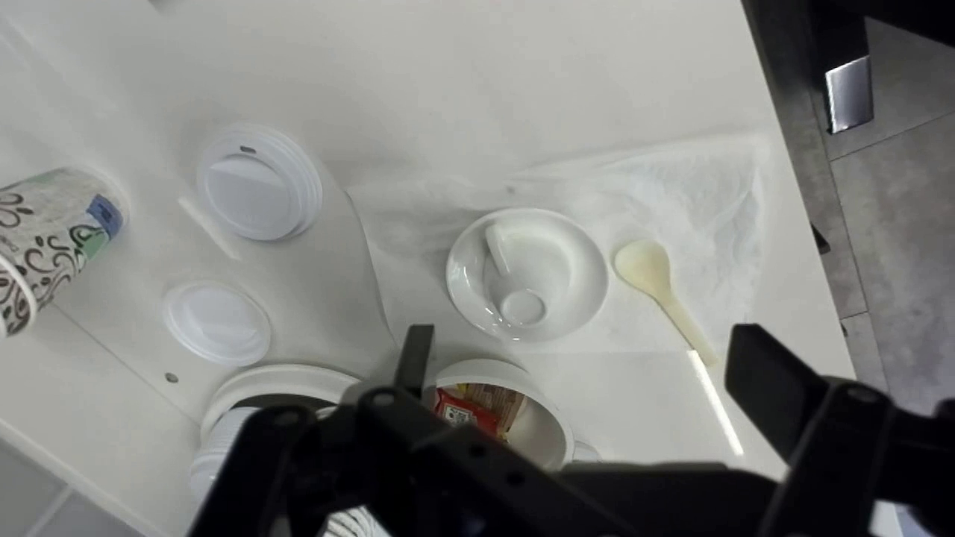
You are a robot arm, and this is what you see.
Prompt: How wide is the plate from the gripper's point of view, in m?
Response: 0.119 m, roughly.

Prompt: What's the range from the camera to the plate, in m?
Response: Its depth is about 0.397 m.

Prompt: If you measured straight from the pale spoon at (651,271) to the plate at (589,277) with a ruler, what would you get, in m?
Response: Straight line: 0.045 m.

